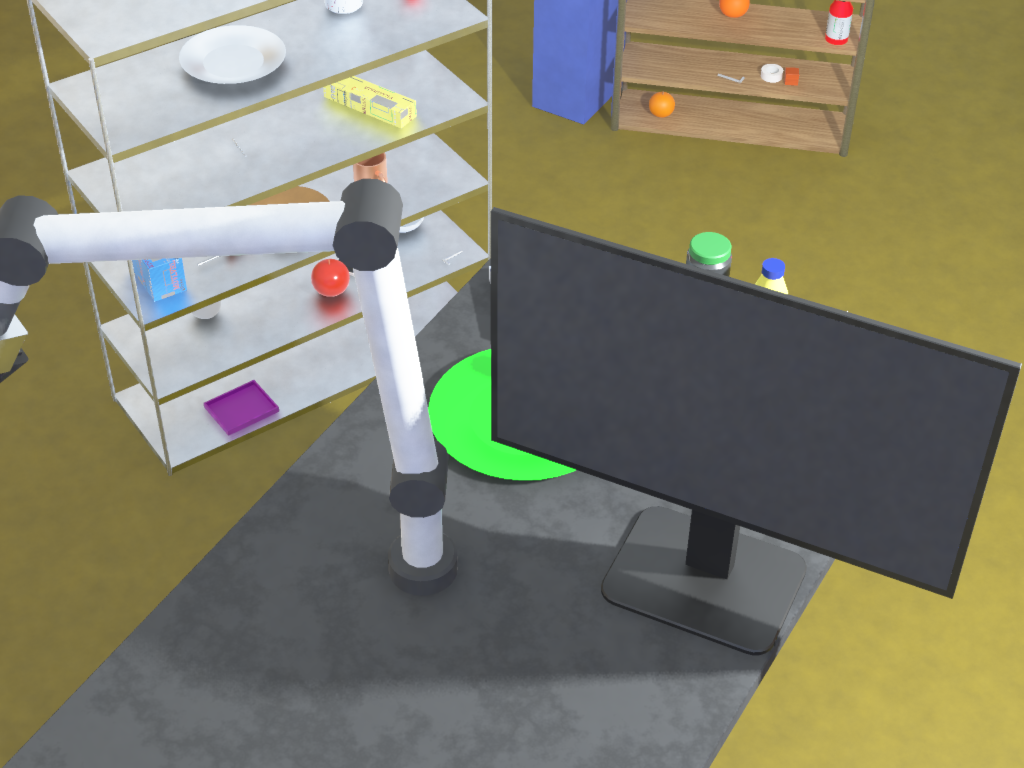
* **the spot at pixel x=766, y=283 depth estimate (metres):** 2.29
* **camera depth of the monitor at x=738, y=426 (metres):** 1.88
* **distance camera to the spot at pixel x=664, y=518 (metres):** 2.15
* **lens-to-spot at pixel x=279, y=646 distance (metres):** 2.01
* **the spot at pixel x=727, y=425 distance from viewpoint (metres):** 1.89
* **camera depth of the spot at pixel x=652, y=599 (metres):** 2.05
